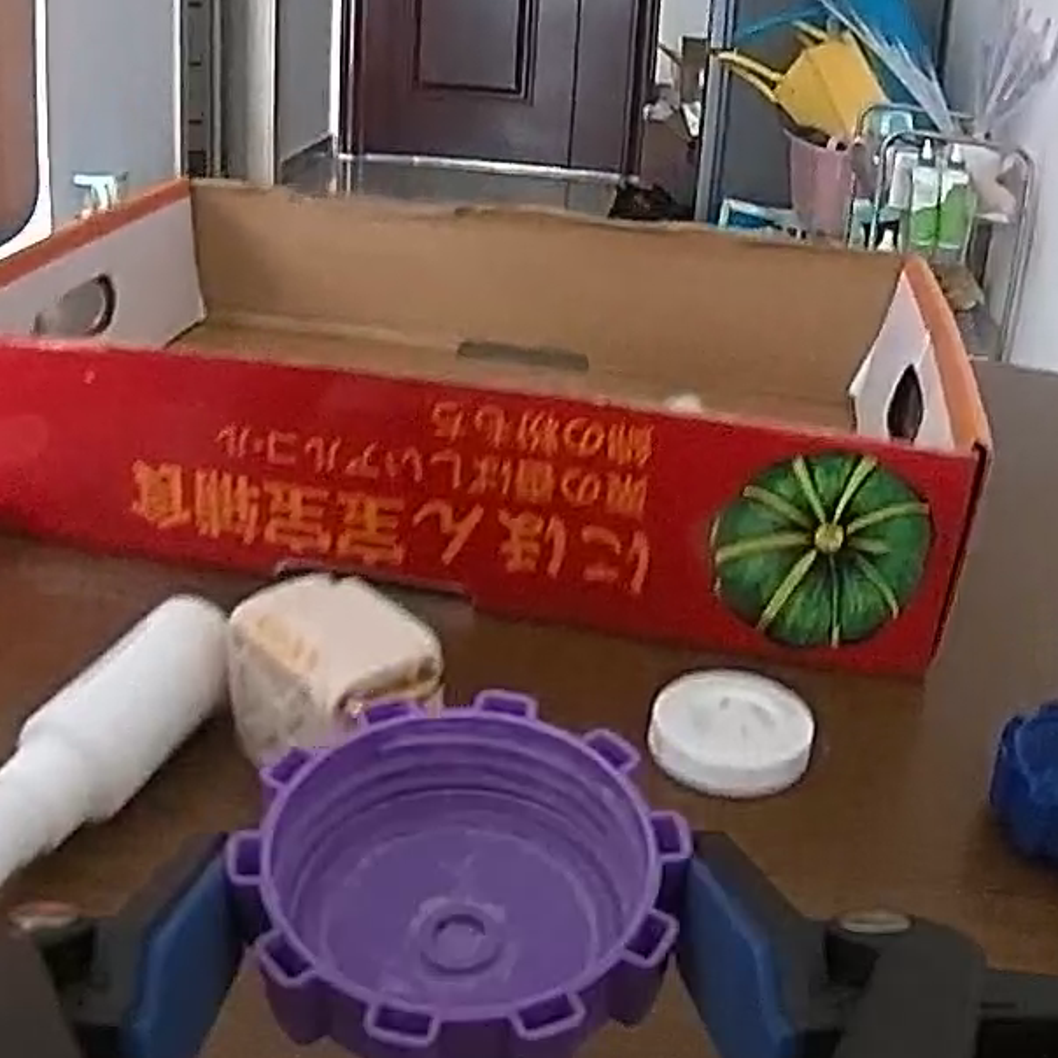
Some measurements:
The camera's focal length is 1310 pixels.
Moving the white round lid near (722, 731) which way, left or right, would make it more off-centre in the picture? Right.
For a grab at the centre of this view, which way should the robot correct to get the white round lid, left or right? Right.
